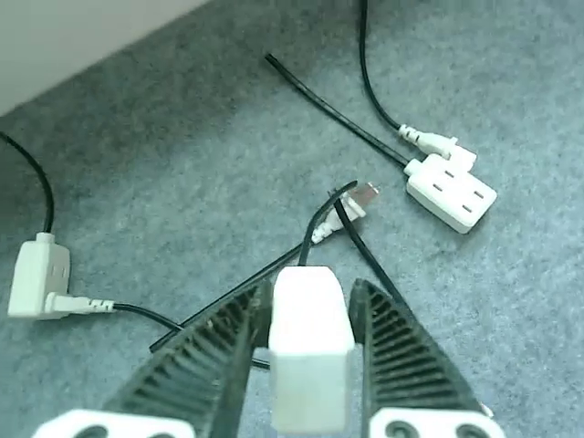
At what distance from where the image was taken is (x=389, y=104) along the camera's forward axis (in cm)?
30.4

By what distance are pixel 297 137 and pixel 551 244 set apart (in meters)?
0.185

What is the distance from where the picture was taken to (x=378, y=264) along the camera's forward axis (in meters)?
0.270

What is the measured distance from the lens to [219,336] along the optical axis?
0.101 meters

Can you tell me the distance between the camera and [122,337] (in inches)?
10.83

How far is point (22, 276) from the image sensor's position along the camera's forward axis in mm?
262

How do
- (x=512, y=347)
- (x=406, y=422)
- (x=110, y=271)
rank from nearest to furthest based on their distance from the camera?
(x=406, y=422) → (x=512, y=347) → (x=110, y=271)

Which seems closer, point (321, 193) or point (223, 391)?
point (223, 391)

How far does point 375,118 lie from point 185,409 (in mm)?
260

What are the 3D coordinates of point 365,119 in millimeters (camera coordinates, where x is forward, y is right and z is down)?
(302, 46, -74)

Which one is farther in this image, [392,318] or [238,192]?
[238,192]

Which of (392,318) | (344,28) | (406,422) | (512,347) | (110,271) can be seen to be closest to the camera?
(406,422)

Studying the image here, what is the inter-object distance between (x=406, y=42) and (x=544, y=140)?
0.406 feet

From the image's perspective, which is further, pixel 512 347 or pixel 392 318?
pixel 512 347

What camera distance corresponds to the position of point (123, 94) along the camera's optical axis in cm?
32.3

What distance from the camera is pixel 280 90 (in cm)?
31.4

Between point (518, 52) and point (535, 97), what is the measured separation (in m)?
0.038

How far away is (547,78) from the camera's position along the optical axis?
0.301m

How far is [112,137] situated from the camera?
12.37 inches

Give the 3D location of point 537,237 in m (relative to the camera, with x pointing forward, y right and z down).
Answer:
(0.271, 0.154, 0.012)

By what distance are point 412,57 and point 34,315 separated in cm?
31.4

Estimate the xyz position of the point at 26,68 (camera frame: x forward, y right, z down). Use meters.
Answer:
(0.301, -0.202, -0.111)

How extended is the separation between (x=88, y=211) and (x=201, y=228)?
86 mm
